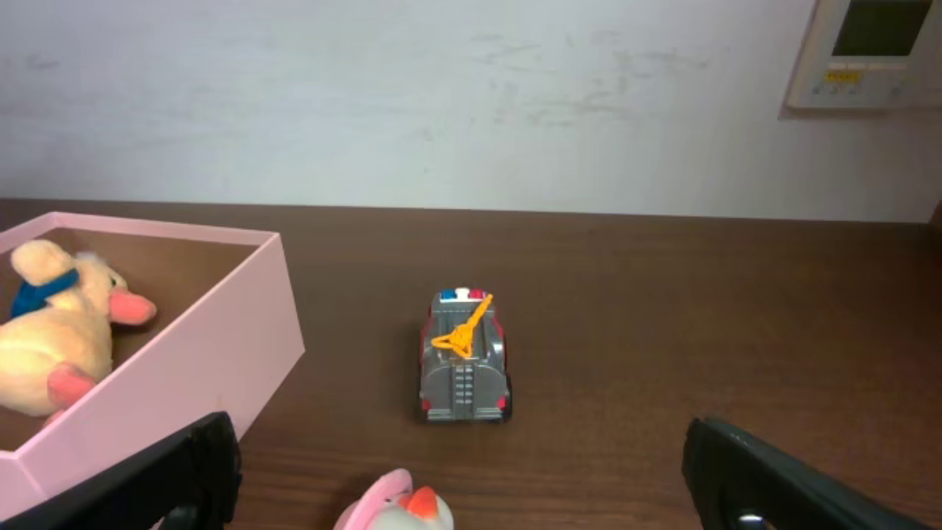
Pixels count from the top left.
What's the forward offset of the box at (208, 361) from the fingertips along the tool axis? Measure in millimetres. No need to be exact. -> 141 mm
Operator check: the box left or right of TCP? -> left
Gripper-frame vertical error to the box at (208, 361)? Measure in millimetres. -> 85 mm down
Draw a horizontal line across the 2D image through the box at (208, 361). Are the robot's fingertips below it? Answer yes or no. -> yes
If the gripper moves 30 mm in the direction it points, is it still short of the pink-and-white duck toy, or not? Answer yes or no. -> yes
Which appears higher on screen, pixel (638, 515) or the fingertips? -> the fingertips
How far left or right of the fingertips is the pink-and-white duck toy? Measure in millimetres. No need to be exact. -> 36 mm to the left
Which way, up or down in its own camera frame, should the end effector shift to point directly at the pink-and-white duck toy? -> down
